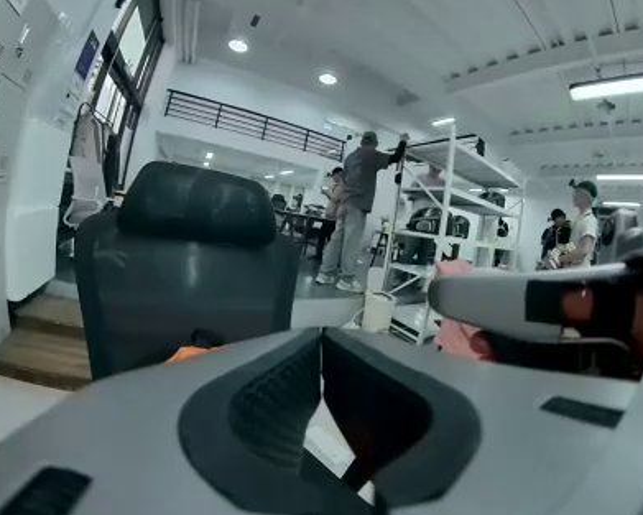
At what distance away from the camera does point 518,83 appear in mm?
1936

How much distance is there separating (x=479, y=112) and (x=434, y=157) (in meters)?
1.463

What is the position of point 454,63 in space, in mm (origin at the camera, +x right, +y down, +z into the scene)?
(1428, -1977, 1924)

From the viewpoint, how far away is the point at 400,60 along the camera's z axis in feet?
6.508

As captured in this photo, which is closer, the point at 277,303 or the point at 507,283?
the point at 507,283

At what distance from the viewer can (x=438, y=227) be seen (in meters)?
2.048

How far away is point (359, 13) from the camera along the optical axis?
1.519 metres

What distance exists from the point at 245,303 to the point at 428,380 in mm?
571

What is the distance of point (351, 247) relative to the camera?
2.733m

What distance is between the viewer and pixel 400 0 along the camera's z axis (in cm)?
129.3

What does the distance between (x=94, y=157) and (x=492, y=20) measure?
4036mm

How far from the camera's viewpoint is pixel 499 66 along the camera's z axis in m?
1.715

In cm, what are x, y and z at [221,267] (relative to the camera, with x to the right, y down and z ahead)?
(-23.4, 2.8, 56.8)

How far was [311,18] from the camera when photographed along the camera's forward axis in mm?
1490

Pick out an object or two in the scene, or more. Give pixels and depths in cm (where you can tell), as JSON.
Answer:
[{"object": "chair", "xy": [183, 267], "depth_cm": 51.8}, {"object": "bag", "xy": [193, 352]}]

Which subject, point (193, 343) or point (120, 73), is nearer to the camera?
point (193, 343)

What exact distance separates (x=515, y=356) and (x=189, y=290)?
22.36 inches

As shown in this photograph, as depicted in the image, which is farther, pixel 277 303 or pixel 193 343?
pixel 277 303
